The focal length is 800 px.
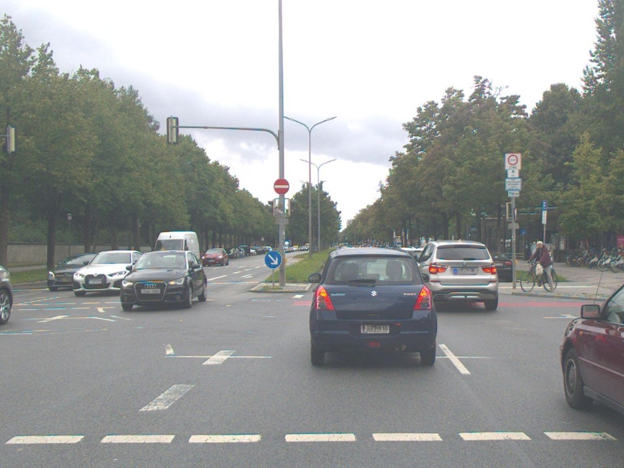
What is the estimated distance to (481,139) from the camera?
4806 centimetres

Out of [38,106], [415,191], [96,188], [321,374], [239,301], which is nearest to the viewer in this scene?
[321,374]

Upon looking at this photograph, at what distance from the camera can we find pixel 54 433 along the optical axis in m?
6.66

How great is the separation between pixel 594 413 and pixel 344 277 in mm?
4449

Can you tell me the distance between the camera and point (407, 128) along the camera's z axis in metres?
65.6

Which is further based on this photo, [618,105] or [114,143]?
[618,105]

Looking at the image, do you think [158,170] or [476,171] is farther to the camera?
[158,170]

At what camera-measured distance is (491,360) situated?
35.5 ft

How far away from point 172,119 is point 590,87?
42951 millimetres

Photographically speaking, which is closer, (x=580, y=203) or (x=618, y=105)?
(x=580, y=203)

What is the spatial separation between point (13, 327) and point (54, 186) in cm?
2704

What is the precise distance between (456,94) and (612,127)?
499 inches

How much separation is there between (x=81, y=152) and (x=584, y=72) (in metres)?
40.6

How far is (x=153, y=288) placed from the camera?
63.9 ft

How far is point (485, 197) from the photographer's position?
1677 inches

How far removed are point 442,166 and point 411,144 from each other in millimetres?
12846

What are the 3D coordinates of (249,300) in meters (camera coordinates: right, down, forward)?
(-1.73, 1.78, 22.28)

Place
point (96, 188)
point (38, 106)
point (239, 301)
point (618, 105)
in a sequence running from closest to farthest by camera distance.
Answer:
1. point (239, 301)
2. point (38, 106)
3. point (96, 188)
4. point (618, 105)

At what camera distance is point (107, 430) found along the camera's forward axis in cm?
676

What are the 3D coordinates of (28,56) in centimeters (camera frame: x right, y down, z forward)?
(-1450, -865, 4182)

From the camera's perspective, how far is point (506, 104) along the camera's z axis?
42753 mm

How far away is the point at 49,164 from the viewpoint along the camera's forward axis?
42945 millimetres

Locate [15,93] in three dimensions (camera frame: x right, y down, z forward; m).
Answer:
(-14.56, -6.56, 40.05)
